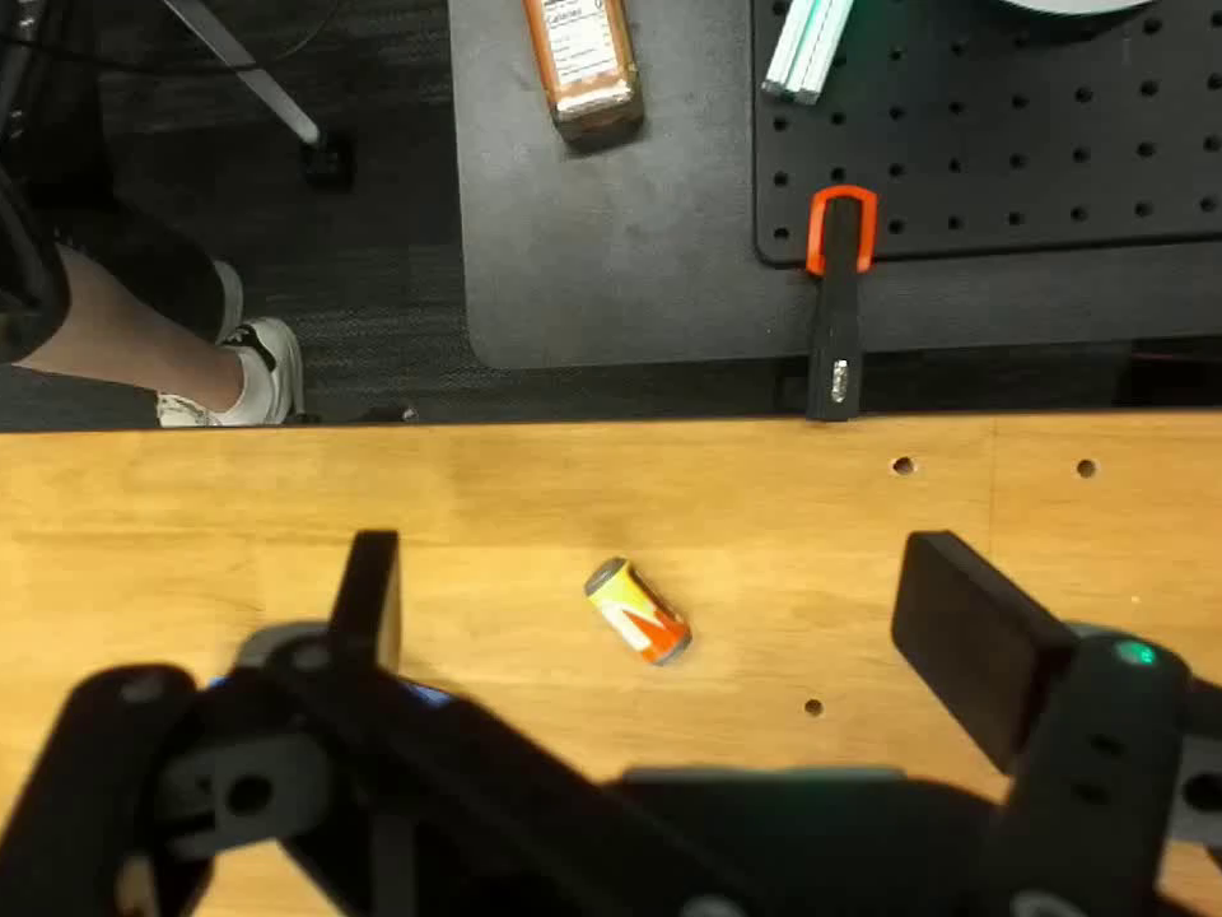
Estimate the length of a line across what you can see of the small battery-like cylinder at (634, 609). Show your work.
True span: about 5.7 cm
Edges: (598, 570), (676, 654)
Span in the image = sqrt((676 - 598)^2 + (654 - 570)^2) = 115 px
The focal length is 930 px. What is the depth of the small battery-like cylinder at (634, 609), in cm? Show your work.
Depth = focal length * true span / span in the image = 930 * 5.7 / 115 = 46.1 cm
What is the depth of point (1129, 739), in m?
0.092
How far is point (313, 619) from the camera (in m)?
0.534
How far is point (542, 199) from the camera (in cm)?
47.6
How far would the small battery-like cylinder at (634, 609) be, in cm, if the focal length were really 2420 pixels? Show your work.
Depth = focal length * true span / span in the image = 2420 * 5.7 / 115 = 119.9 cm
